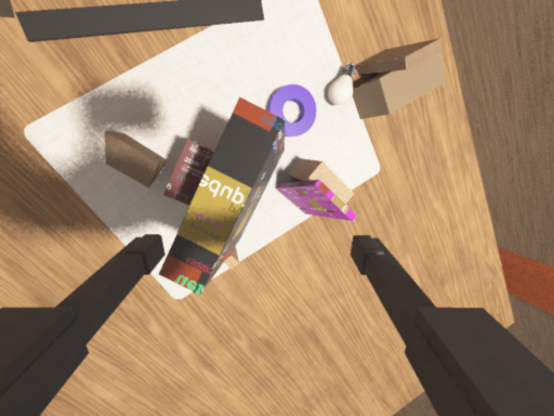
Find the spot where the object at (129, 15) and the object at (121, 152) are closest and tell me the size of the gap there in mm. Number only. 109
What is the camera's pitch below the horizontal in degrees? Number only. 70
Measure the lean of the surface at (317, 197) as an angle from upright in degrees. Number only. 15
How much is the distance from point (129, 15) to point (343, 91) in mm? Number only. 277
